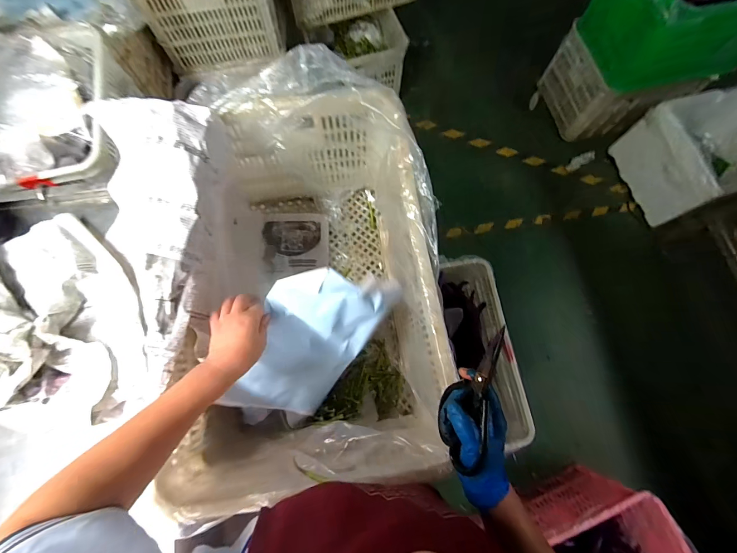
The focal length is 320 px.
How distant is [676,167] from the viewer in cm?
129.9

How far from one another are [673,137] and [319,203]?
148.4 centimetres

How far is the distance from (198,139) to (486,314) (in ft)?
3.27

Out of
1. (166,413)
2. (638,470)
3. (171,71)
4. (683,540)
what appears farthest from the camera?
(638,470)

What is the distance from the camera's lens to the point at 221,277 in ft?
1.85

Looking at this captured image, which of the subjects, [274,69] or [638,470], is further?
[638,470]

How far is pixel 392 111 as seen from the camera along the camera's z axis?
0.52m

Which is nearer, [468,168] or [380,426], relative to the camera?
[380,426]

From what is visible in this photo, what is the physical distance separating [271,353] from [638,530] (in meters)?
1.21

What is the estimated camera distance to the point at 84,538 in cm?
23.7

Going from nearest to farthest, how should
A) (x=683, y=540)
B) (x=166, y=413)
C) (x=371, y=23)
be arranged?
(x=166, y=413)
(x=683, y=540)
(x=371, y=23)

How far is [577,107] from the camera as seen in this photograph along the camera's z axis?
5.247ft

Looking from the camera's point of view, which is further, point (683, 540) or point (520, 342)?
point (520, 342)

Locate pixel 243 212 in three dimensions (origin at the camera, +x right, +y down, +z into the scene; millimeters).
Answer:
(-307, -157, 794)

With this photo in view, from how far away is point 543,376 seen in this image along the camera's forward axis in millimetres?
1454

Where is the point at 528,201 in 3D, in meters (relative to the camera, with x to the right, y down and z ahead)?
(0.789, -0.369, 1.586)

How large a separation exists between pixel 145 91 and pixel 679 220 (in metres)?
2.09

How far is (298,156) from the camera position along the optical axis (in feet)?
2.26

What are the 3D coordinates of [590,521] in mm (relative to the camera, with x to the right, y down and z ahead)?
(574, 635, 835)

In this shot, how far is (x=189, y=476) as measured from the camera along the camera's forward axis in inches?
18.34

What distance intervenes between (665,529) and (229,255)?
1295 millimetres

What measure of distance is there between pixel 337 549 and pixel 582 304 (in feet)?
4.81

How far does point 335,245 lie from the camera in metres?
0.81
